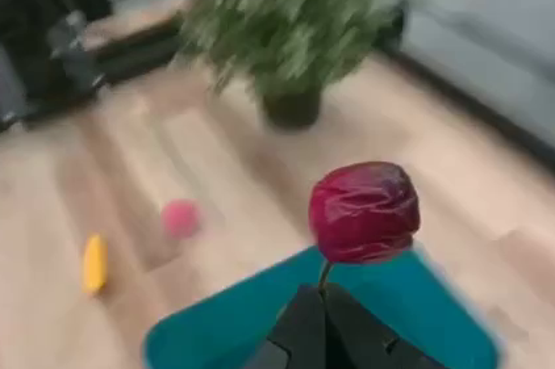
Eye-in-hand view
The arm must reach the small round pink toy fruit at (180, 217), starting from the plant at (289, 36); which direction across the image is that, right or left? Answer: Left.
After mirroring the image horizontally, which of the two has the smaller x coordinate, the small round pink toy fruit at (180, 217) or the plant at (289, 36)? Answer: The plant.
